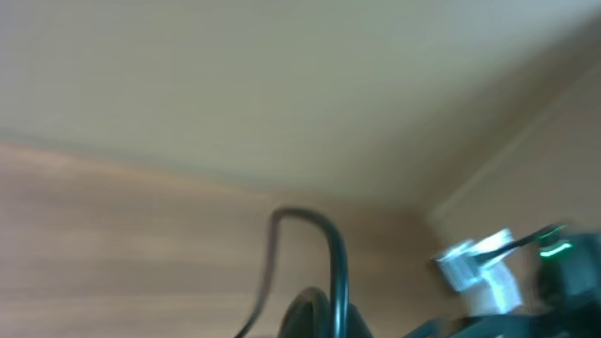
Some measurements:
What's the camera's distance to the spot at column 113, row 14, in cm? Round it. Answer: 51 cm.
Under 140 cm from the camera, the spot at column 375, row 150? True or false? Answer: True.
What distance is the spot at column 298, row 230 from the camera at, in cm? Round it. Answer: 78 cm.
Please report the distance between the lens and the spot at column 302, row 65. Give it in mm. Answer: 645 mm.
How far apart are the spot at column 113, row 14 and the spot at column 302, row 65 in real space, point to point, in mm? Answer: 268 mm.
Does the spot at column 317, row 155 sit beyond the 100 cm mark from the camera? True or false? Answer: False.
